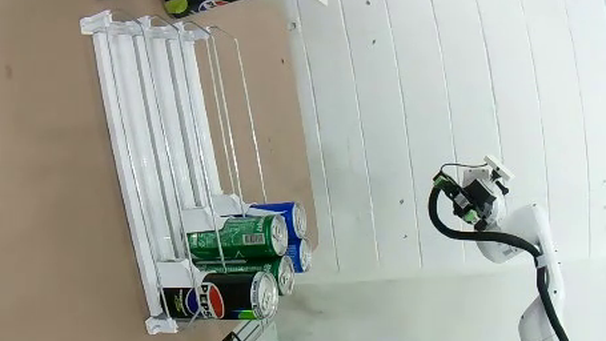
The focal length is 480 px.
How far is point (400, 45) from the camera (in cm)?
180.6
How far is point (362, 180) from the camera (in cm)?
200.3
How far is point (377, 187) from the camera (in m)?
1.98
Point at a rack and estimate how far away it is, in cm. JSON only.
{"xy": [147, 56], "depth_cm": 57.5}
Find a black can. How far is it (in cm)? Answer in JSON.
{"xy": [245, 296], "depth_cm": 52.3}
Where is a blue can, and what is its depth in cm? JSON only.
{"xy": [292, 211], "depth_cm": 64.6}
